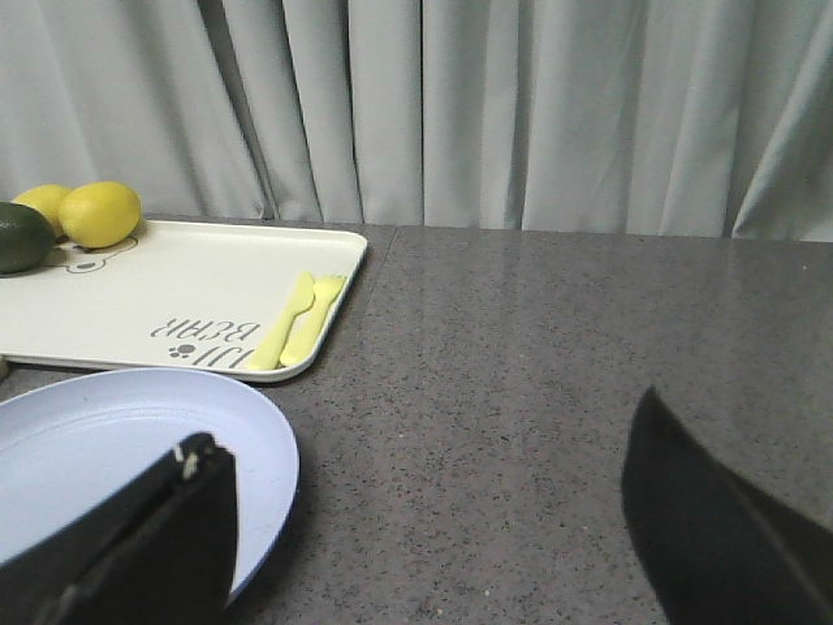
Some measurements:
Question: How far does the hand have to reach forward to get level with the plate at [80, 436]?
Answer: Approximately 25.5 centimeters.

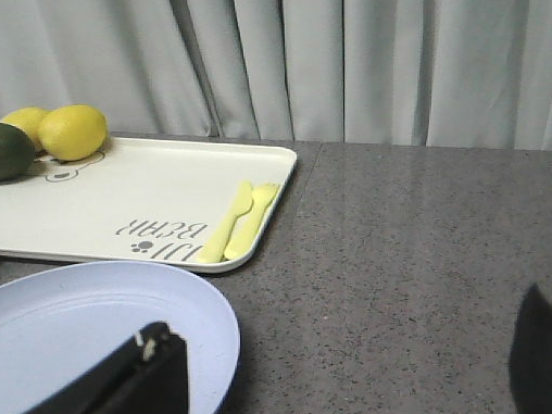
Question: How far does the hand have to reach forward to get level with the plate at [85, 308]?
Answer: Approximately 26.6 centimeters.

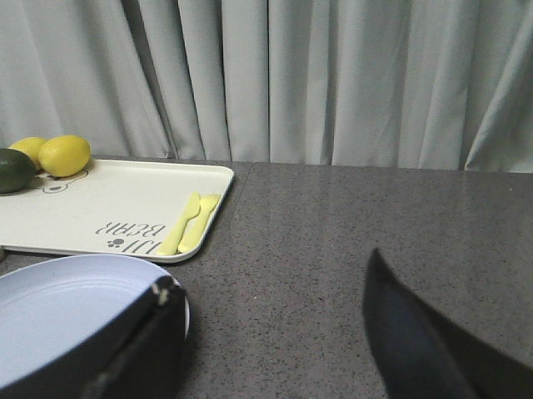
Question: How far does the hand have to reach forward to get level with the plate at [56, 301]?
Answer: Approximately 24.6 centimeters.

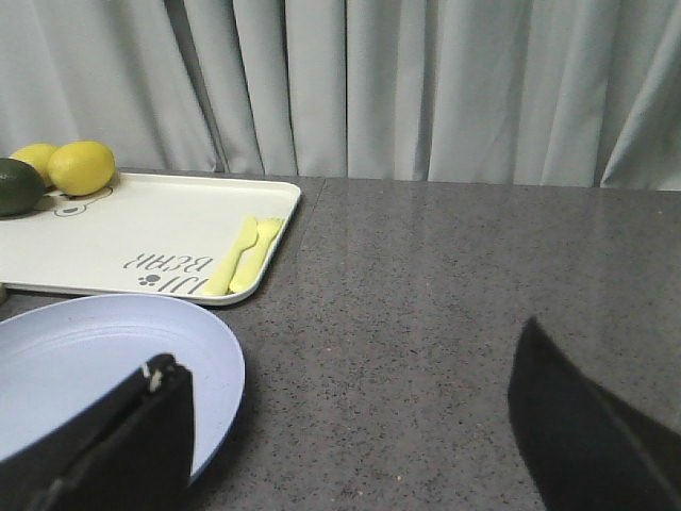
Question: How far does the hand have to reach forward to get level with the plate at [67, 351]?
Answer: Approximately 25.6 centimeters.

